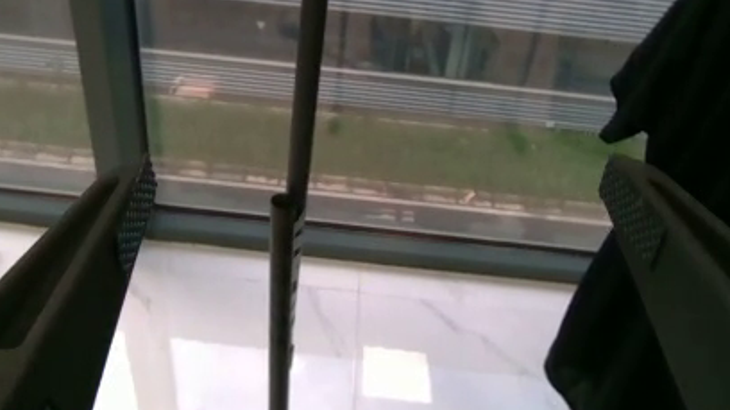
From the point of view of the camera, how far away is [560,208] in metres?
1.614

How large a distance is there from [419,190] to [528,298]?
376mm

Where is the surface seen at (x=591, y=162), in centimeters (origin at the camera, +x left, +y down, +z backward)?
(-56.6, -10.9, -151.3)

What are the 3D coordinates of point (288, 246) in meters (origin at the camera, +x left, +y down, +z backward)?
(0.071, 0.037, -0.528)

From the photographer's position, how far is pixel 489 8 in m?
1.233

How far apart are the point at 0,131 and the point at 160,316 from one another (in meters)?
0.649

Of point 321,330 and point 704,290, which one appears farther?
point 321,330

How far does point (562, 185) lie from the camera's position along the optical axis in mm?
1569

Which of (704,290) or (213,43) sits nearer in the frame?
(704,290)

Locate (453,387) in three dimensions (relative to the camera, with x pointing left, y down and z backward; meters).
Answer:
(-0.173, 0.368, -1.202)

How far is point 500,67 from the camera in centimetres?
132.8

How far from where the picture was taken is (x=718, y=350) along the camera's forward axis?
0.163 m

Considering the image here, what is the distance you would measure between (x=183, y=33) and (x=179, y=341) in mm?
670

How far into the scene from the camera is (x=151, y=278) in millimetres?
1354

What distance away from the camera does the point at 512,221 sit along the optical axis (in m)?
1.601

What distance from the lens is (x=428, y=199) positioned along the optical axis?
155.6 centimetres

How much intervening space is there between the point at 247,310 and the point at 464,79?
0.720 metres

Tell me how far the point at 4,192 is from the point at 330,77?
0.937 meters

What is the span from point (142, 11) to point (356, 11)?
46.4cm

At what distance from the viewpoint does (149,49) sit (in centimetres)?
127.8

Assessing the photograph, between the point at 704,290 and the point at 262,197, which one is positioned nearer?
the point at 704,290
